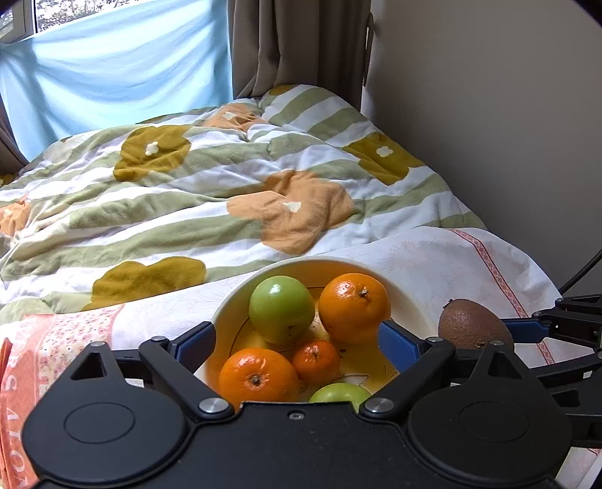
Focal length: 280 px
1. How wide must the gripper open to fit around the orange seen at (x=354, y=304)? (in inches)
2.3 in
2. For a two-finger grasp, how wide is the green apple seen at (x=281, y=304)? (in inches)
2.1 in
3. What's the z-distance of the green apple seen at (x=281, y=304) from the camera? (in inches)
8.2 in
